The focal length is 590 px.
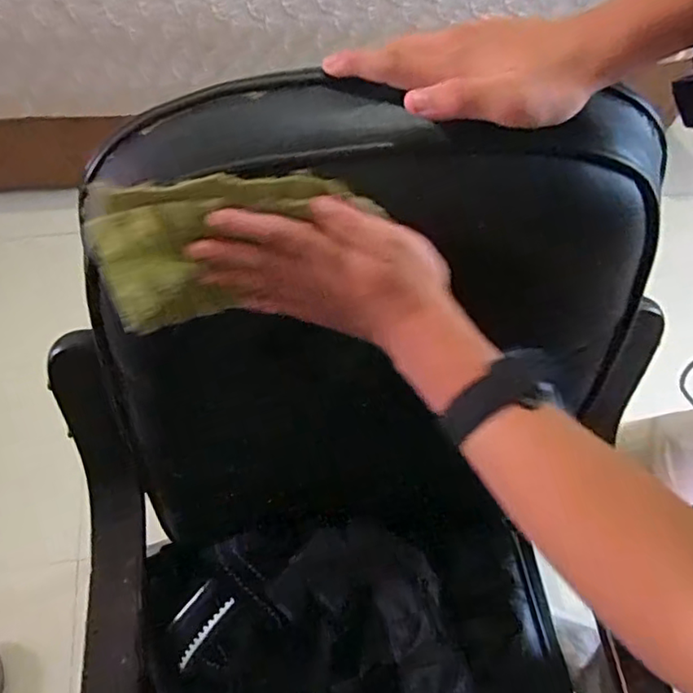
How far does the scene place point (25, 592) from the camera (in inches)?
42.53

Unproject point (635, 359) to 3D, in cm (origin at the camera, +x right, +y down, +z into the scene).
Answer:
(25.2, 1.2, 54.0)

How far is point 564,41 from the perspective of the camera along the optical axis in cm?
32.7

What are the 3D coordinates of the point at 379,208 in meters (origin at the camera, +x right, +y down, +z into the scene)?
(0.019, -0.083, 0.358)

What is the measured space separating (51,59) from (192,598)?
994mm

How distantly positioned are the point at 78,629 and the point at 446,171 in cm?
108.2

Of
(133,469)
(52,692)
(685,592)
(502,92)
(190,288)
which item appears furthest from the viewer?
(52,692)

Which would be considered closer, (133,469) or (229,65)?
(133,469)

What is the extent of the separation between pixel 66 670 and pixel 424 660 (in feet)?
2.458

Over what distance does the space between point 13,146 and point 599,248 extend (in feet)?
4.434

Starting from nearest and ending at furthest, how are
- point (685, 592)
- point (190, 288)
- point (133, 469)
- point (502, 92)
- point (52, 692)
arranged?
point (685, 592) → point (502, 92) → point (190, 288) → point (133, 469) → point (52, 692)

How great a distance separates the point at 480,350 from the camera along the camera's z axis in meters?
0.361

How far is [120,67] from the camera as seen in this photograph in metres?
1.079

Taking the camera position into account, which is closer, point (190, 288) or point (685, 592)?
point (685, 592)

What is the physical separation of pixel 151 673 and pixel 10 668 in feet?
1.951

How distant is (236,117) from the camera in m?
0.354

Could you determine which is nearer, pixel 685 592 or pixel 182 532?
pixel 685 592

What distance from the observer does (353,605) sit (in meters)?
0.632

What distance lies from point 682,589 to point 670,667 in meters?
0.036

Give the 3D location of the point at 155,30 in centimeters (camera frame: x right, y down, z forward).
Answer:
(-34.6, -57.1, 105.5)

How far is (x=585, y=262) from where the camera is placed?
44.0 cm

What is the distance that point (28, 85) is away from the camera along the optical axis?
110.2 centimetres

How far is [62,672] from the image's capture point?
100.1 centimetres
